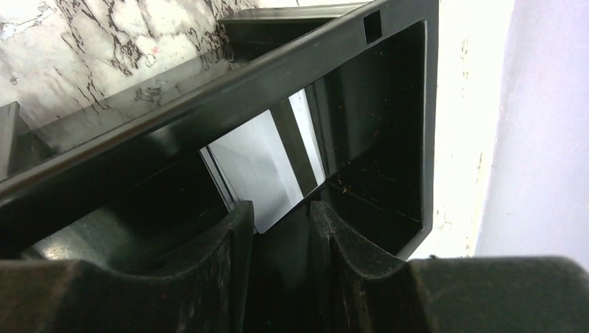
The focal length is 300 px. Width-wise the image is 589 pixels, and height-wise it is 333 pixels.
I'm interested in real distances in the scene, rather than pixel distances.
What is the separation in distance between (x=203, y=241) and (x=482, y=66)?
1.148 feet

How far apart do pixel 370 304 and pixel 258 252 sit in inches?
4.79

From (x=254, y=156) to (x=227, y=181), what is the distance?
0.061ft

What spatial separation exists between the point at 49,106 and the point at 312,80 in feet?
0.31

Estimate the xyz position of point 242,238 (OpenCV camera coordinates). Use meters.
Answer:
(-0.021, 0.027, 0.116)

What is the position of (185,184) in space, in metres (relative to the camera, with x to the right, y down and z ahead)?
(-0.052, 0.008, 0.140)

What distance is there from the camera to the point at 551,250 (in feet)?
1.55

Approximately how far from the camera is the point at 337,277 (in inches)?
2.89

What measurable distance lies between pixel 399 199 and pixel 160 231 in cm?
11.7

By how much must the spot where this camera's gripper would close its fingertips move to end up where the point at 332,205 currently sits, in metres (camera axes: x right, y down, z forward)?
(0.028, 0.003, 0.031)

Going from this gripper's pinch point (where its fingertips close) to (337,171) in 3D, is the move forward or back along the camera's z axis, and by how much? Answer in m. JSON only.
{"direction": "forward", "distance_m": 0.036}

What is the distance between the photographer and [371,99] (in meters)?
0.13

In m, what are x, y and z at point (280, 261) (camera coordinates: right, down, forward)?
(-0.008, 0.049, 0.159)

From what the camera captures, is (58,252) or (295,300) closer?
(58,252)

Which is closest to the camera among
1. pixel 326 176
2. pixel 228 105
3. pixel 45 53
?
pixel 228 105

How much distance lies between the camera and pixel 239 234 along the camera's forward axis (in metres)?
0.11

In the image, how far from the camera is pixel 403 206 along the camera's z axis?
0.15 m

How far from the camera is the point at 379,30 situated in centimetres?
8.1

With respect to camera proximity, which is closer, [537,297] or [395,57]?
[537,297]

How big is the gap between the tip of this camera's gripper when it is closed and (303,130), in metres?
0.05

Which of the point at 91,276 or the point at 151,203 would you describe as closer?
the point at 91,276

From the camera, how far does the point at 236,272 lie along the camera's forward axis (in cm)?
10.4

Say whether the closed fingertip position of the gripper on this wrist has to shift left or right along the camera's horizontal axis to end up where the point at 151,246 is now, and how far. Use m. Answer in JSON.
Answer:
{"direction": "left", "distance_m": 0.062}

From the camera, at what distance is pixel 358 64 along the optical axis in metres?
0.12

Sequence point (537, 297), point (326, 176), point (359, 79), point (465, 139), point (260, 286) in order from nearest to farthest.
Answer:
1. point (537, 297)
2. point (359, 79)
3. point (260, 286)
4. point (326, 176)
5. point (465, 139)

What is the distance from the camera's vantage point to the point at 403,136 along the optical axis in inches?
4.99

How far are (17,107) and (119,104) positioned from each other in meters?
0.03
